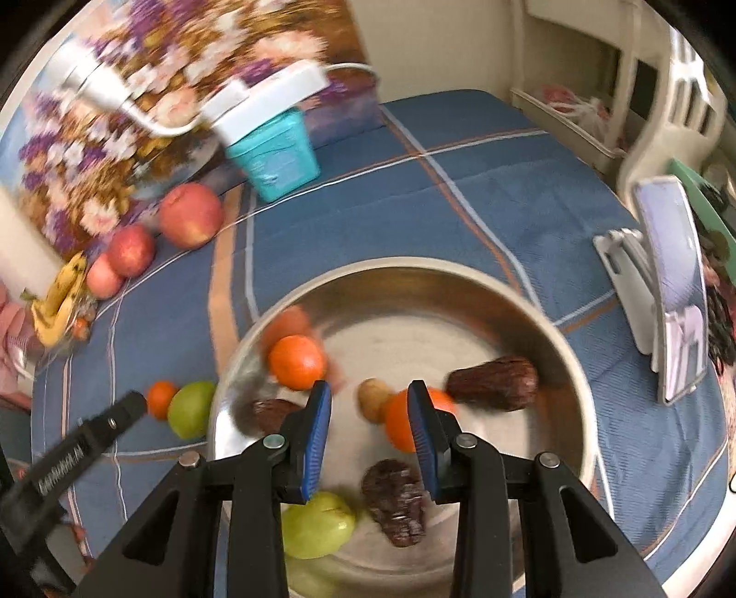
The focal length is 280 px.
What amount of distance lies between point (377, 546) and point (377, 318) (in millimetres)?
155

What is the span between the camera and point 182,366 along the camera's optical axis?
21.6cm

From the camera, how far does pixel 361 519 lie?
144 millimetres

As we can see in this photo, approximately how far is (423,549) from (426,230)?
0.23 metres

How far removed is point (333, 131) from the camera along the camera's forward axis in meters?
0.30

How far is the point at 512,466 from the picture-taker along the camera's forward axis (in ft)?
0.22

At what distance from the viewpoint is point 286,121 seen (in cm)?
21.4

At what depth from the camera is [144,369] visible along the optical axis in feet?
0.74

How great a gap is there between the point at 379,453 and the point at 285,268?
159 millimetres

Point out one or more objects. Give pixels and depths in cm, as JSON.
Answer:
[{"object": "orange", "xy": [400, 426], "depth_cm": 13.7}]

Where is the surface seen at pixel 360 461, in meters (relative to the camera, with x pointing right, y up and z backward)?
(-0.004, -0.091, -0.162)

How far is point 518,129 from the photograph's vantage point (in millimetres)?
264

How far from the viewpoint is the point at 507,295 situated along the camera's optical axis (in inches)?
5.97

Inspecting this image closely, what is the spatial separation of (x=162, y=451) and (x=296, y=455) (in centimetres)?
22.2

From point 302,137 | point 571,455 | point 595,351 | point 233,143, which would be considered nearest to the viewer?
point 571,455

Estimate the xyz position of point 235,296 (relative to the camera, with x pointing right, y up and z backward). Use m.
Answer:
(-0.114, 0.017, -0.227)

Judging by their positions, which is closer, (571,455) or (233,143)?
(571,455)

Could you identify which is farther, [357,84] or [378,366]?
[357,84]
